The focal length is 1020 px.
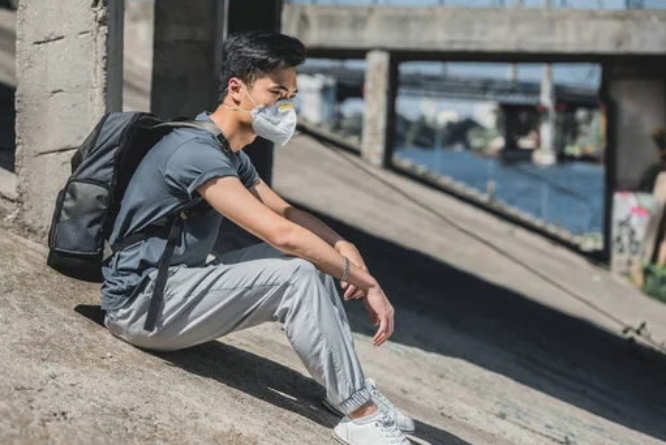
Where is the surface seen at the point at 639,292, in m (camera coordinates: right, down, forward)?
(5.46, 1.26, 18.23)

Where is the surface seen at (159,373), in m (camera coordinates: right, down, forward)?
(-0.74, 0.65, 4.34)

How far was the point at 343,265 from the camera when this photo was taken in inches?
162

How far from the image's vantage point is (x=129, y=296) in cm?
434

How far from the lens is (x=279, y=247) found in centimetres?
406

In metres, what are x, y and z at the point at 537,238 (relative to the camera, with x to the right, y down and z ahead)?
(4.15, 0.32, 20.72)

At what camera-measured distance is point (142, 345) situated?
450 centimetres

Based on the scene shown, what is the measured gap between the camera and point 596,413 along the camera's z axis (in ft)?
24.9

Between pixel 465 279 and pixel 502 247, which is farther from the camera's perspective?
pixel 502 247

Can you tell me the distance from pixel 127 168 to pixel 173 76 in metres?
6.08

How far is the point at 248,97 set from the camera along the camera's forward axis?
14.5ft

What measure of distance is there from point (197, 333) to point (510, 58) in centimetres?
1741

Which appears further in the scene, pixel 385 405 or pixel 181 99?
pixel 181 99

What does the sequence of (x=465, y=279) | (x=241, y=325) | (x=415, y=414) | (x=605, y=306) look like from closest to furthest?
(x=241, y=325)
(x=415, y=414)
(x=465, y=279)
(x=605, y=306)

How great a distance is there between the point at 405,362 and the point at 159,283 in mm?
2958

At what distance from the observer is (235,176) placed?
162 inches

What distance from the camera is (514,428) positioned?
6.14m

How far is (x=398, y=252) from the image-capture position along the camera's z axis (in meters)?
13.2

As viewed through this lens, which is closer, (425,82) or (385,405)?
(385,405)

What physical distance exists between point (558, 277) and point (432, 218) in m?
2.37

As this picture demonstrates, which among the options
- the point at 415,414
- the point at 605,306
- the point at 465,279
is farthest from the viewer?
the point at 605,306

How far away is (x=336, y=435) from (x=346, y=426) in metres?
0.08

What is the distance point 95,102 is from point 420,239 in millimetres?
9781
